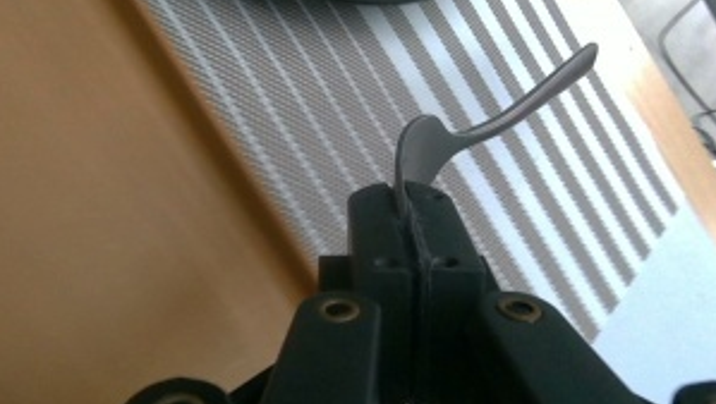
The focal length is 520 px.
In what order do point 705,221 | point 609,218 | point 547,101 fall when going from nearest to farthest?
point 547,101 → point 609,218 → point 705,221

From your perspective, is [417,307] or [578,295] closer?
[417,307]

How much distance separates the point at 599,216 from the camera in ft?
0.862

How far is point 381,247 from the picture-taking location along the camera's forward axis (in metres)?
0.092

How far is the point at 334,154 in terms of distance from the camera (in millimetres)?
189

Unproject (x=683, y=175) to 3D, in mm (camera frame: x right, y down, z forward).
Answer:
(195, -16, 313)

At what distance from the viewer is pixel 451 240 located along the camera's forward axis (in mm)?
93

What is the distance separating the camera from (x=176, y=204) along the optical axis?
0.498 feet

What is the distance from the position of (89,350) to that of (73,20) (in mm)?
94

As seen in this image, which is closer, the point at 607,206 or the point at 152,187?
the point at 152,187

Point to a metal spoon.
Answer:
[482,132]

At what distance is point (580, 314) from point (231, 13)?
0.198 metres

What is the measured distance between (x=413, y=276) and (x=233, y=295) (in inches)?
3.34

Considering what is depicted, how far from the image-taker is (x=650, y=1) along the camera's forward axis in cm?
190.8

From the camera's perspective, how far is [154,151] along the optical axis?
152mm

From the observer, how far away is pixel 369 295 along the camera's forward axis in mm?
84

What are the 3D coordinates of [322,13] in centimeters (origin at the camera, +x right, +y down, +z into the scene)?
(-1.4, -7.3, 20.0)

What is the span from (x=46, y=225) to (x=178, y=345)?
0.154ft
